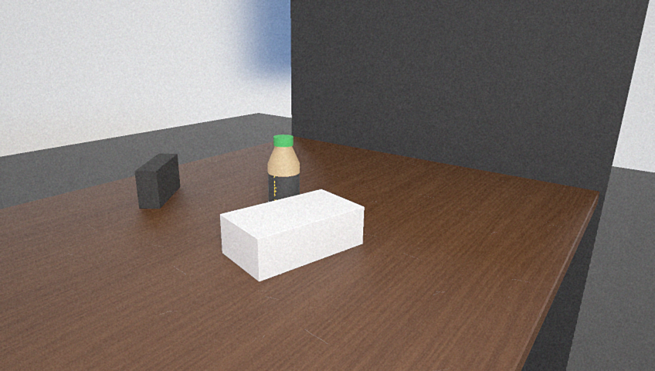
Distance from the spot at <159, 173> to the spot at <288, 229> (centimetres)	33
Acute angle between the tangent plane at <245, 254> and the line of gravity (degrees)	0
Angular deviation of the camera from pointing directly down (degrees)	72
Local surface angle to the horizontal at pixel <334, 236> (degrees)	90
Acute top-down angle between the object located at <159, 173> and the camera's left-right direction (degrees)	89
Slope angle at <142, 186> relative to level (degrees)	90
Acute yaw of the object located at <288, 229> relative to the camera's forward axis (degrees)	50
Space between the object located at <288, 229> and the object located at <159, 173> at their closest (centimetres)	22
